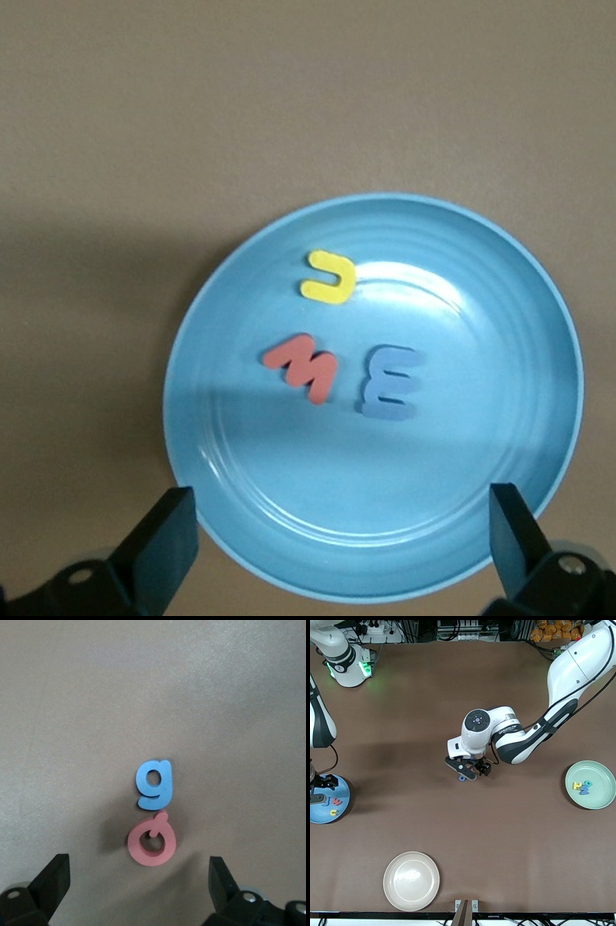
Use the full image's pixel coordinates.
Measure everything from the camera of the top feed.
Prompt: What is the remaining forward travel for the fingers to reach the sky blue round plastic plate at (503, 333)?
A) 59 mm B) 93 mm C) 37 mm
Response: B

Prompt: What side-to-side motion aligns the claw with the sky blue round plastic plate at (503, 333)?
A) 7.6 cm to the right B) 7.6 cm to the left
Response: A

